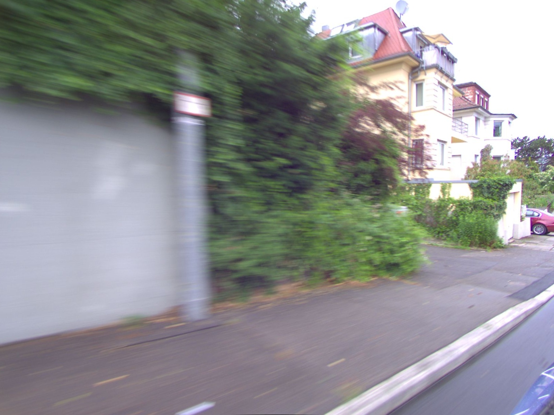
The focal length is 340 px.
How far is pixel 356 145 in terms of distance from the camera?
781 centimetres

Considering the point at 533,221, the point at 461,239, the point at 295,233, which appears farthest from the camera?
the point at 533,221

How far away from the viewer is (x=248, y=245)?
172 inches

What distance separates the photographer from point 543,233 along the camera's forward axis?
60.5 ft

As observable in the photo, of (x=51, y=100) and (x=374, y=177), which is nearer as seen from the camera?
(x=51, y=100)

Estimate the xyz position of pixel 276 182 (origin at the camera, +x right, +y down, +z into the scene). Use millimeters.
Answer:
(-3, -344, 4804)

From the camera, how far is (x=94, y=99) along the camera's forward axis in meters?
3.41

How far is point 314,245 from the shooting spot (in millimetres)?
5384

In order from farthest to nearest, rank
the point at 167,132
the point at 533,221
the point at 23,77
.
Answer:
the point at 533,221 > the point at 167,132 > the point at 23,77

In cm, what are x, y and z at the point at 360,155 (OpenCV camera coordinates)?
(200, -119, 816)

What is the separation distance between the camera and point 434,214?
1451 cm

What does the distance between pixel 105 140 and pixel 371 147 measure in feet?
18.8

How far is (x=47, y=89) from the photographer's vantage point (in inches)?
113

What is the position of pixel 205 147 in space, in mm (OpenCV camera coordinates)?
(-845, -682, 4063)

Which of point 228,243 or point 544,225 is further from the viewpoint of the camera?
point 544,225

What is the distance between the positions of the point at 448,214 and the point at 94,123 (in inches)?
549

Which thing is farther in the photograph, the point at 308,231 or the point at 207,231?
the point at 308,231

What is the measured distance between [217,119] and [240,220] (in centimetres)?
124

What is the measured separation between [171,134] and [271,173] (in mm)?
1619

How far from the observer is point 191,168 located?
3.68 m

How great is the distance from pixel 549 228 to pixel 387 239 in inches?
678

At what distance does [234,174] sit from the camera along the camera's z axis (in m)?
4.41

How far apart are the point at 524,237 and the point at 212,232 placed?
16555mm
